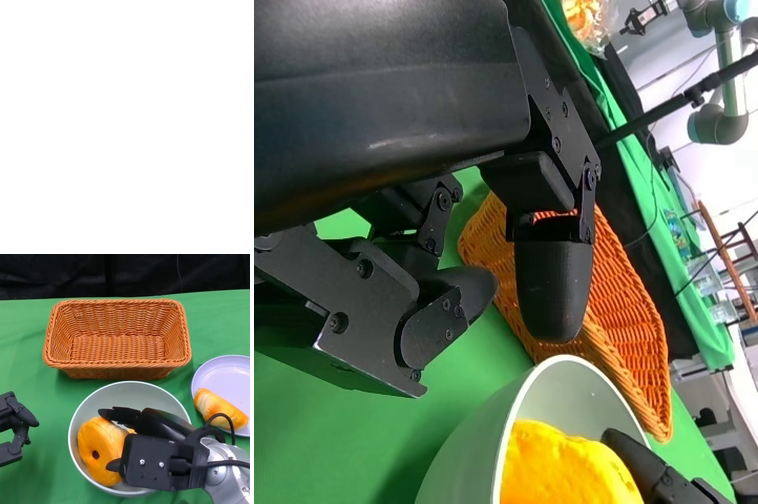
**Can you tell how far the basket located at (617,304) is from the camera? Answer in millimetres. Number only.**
507

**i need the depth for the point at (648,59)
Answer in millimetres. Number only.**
1533

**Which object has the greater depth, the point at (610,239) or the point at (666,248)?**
point at (666,248)

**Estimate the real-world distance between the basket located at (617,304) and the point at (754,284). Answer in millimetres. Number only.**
1158

